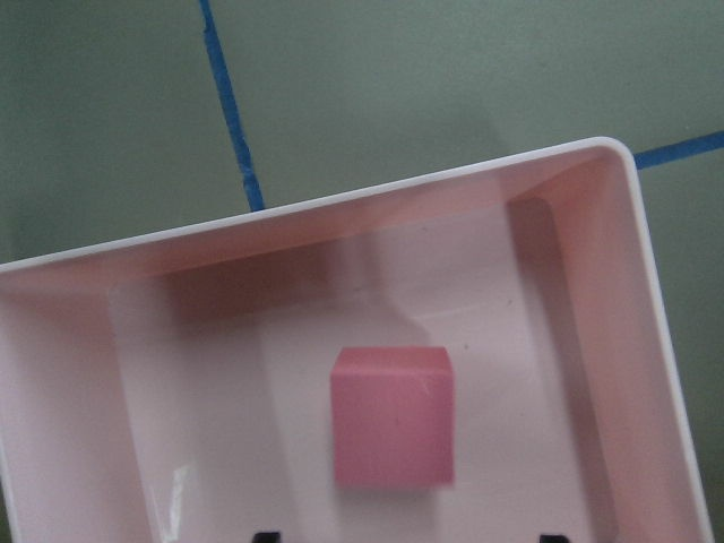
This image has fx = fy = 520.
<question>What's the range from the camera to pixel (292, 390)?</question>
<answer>34.6 cm.</answer>
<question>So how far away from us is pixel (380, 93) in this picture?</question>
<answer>34.4 cm.</answer>
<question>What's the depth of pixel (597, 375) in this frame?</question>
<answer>31.3 cm.</answer>
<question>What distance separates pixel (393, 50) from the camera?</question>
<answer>34.4 cm.</answer>
